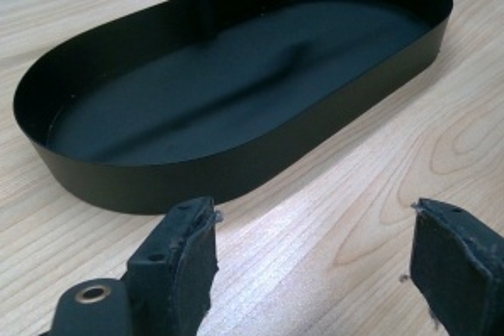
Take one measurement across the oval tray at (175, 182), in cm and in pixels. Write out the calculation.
Real span: about 18.5 cm
Edge pixels: (14, 106), (372, 106)
Span in the image = 372 - 14 = 358 px
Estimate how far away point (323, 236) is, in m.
0.16
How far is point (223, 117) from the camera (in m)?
0.21
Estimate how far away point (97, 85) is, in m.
0.23
